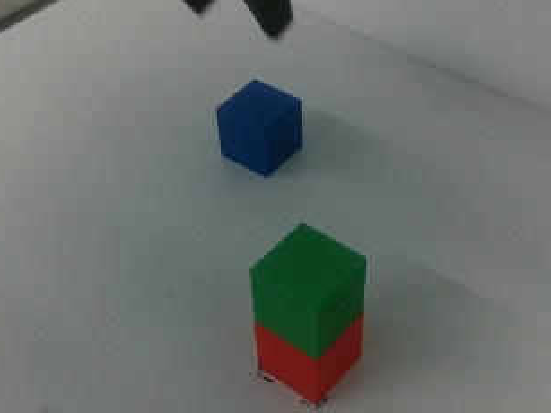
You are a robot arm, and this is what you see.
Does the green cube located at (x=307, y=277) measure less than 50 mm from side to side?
no
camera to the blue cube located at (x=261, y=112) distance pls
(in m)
0.653 m
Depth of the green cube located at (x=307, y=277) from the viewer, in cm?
46.5 cm
